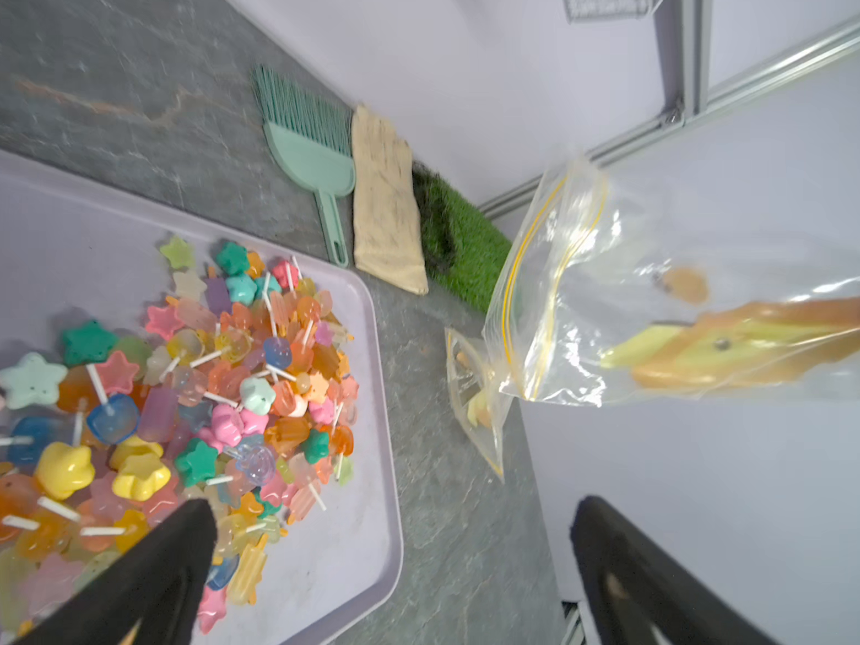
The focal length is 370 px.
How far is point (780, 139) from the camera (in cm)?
57.7
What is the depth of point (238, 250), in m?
0.272
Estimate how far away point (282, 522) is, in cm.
25.6
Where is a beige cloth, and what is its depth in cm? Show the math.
Position in the image: (389, 255)
Edge pixels: (372, 112), (392, 284)
Size in pixels = √((392 − 372)² + (284 − 112)²) = 173 px
Real size ≈ 22.9 cm
Depth = focal length × real size / size in pixels = 370 × 22.9 / 173 = 49.0 cm
